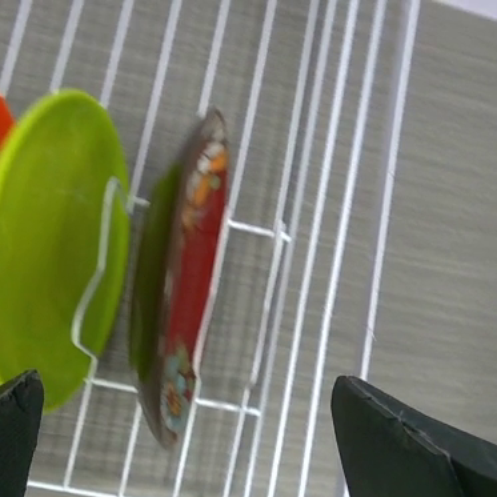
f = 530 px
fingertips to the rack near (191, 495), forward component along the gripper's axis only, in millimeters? 42 mm.
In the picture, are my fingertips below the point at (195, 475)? No.
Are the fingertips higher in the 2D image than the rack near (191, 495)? Yes.
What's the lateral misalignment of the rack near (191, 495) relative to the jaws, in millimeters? Left 4 mm.
